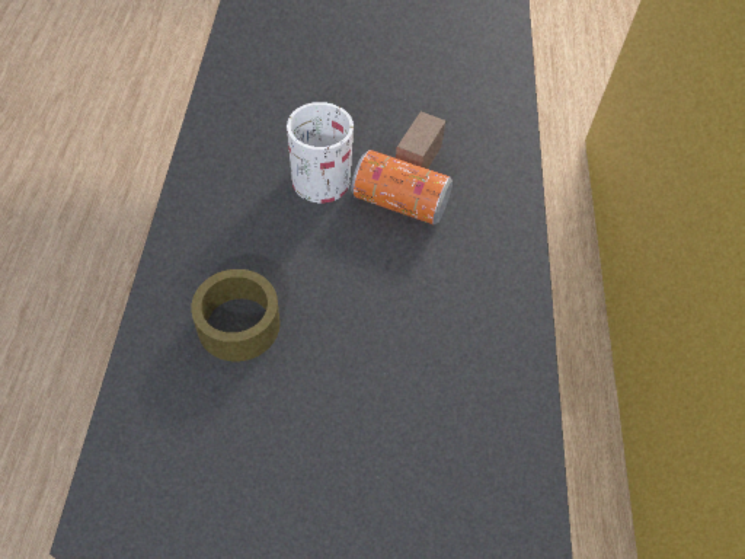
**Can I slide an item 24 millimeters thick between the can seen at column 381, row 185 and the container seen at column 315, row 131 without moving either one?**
no

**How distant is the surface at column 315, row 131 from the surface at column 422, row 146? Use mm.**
roughly 147 millimeters

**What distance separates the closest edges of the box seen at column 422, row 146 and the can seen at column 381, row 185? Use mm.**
roughly 13 millimeters

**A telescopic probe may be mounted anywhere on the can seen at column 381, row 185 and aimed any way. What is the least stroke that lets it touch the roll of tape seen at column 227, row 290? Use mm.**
roughly 184 millimeters

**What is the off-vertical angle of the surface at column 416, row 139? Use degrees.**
roughly 90 degrees

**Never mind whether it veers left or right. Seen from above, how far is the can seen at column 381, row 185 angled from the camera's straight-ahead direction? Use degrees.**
roughly 71 degrees

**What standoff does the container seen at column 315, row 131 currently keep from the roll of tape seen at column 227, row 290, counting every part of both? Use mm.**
roughly 161 millimeters

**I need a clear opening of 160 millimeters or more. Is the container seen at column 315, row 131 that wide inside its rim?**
no

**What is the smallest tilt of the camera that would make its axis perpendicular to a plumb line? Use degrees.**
roughly 56 degrees

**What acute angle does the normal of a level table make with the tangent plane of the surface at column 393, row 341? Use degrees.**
roughly 90 degrees

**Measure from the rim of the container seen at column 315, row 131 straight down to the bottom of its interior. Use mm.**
roughly 100 millimeters

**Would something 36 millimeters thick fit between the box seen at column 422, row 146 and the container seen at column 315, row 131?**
yes

